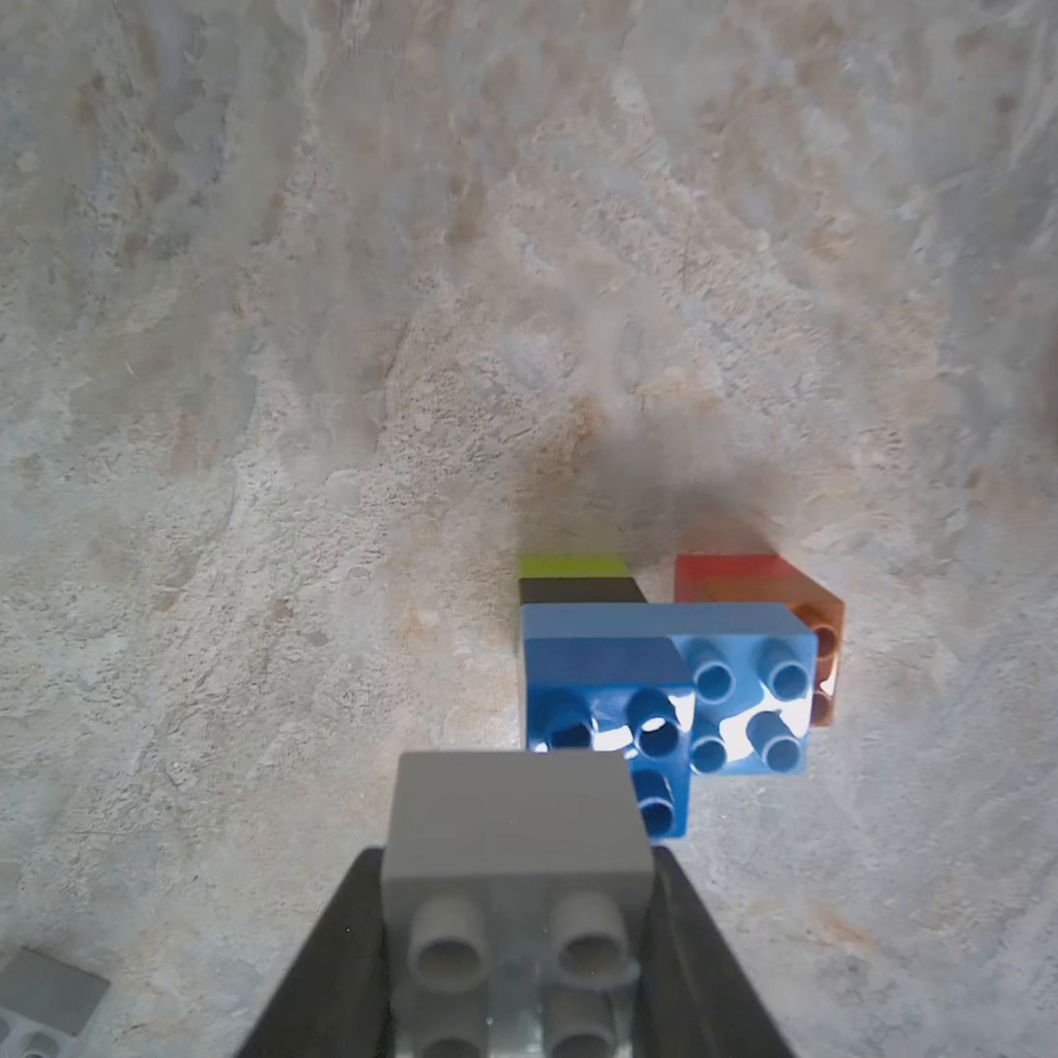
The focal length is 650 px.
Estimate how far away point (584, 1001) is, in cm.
7.4
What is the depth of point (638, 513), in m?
0.189
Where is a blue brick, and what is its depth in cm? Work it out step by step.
Location: (603, 689)
Endpoints: (525, 737), (688, 737)
Apparent span = 688 - 525 = 163 px
Real span: about 3.5 cm
Depth = focal length * real span / apparent span = 650 * 3.5 / 163 = 14.0 cm
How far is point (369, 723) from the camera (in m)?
0.200
